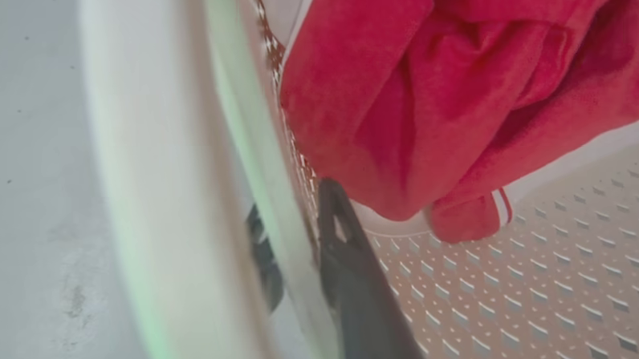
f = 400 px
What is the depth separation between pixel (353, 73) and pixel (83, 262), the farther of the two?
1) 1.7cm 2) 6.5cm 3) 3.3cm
2
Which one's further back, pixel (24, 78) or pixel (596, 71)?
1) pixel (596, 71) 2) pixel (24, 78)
2
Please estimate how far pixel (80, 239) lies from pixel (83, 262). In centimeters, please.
1.4cm.
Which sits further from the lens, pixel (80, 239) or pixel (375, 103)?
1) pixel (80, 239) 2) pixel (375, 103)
1
